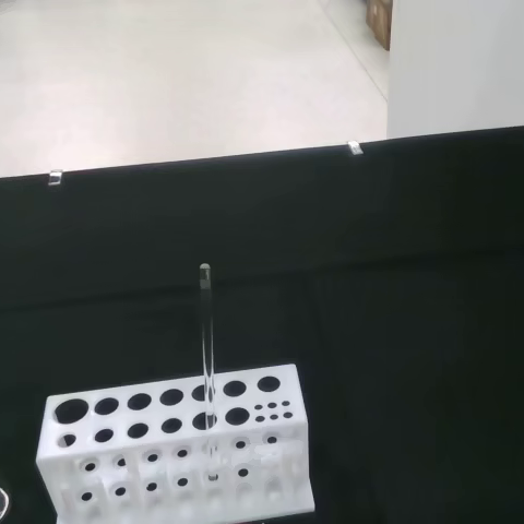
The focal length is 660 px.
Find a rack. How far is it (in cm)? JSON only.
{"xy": [171, 443], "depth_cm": 56.9}
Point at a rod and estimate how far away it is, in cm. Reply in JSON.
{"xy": [205, 350], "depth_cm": 55.2}
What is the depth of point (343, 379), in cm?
73.6
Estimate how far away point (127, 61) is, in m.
3.373
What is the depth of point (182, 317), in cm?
81.9
